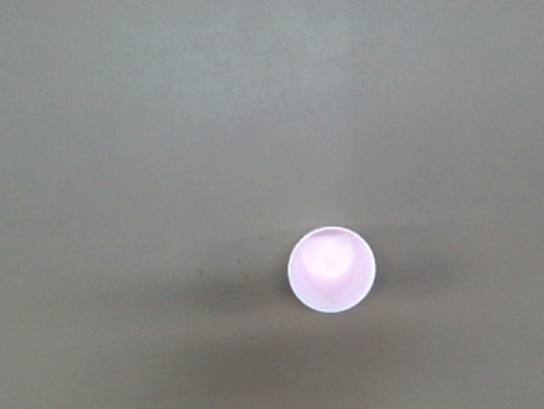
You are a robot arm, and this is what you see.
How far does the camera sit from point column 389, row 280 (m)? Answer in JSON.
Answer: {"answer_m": 0.581}
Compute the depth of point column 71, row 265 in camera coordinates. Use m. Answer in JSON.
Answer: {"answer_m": 0.586}
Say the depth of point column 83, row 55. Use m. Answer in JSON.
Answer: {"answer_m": 0.565}
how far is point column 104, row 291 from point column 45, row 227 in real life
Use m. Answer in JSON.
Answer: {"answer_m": 0.085}
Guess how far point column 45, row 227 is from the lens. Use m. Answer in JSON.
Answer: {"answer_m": 0.583}
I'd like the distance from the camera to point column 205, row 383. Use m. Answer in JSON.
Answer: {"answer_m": 0.596}
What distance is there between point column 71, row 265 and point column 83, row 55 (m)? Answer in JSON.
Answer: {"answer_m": 0.206}
